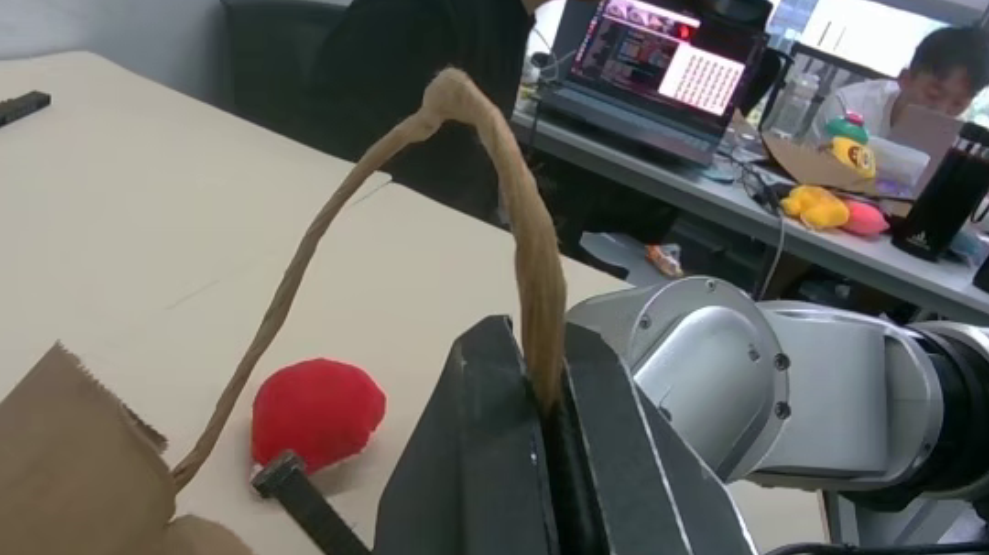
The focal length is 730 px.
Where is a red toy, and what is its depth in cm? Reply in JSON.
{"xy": [319, 409], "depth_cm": 35.0}
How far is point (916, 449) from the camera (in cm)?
23.7
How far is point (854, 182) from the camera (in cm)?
129.4
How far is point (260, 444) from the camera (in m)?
0.344
